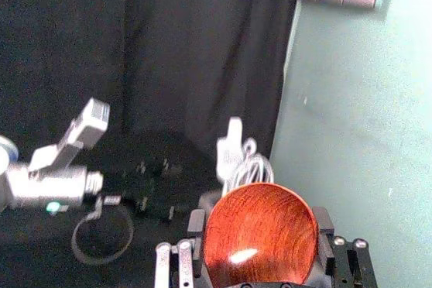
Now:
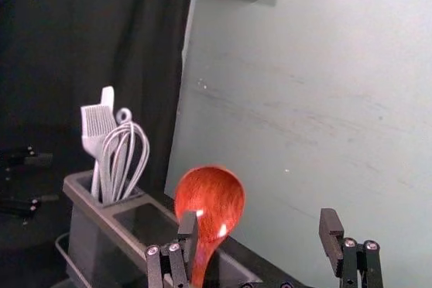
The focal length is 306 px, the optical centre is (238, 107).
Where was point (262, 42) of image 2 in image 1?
[369, 58]
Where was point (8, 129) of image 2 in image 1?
[138, 134]
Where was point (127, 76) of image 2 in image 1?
[233, 88]
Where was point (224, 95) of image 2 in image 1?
[325, 110]
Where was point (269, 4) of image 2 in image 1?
[377, 19]
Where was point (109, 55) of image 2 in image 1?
[218, 70]
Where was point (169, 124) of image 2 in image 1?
[269, 134]
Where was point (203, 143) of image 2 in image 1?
[301, 155]
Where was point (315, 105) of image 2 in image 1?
[428, 127]
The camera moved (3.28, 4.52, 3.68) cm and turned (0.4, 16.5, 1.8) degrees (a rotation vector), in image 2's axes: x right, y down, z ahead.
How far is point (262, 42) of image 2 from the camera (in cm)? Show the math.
Same point in image 1: (369, 58)
Lens distortion: small
With the camera's turn undone = (369, 58) rotated by (-0.4, -16.5, -1.8) degrees = (272, 61)
Parallax in y = 61 - 42 = 19 px
Pixels from centre = 61 - 107 = -46 px
Depth = (focal length * move down - pixels from centre * move ahead) / parallax = (306 * 4.52 - (-46) * 3.68) / 19 = (1383.12 - (-169.28)) / 19 = 1552.4 / 19 = 81.7 cm
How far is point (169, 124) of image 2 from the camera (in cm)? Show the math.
Same point in image 1: (269, 134)
Lens distortion: small
With the camera's turn undone = (269, 134) rotated by (-0.4, -16.5, -1.8) degrees = (181, 137)
Parallax in y = 137 - 124 = 13 px
Pixels from centre = 137 - 107 = 30 px
Depth = (focal length * move down - pixels from centre * move ahead) / parallax = (306 * 4.52 - 30 * 3.68) / 13 = (1383.12 - 110.4) / 13 = 1272.72 / 13 = 97.9 cm
